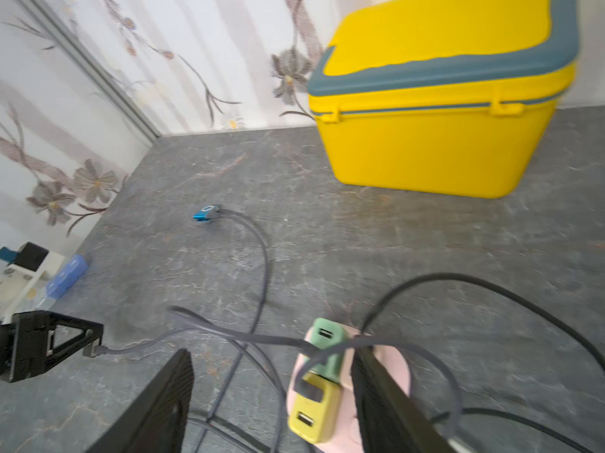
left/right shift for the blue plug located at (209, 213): left: 4.2 inches
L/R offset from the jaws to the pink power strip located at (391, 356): right: 4.4 inches
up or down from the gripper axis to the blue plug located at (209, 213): down
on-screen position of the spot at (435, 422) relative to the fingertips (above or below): below
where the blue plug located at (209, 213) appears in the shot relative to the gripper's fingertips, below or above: above
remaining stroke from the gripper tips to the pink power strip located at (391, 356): 3.7 inches
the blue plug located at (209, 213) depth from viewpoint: 18.4 inches
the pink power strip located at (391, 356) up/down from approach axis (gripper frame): down: 4.7 inches
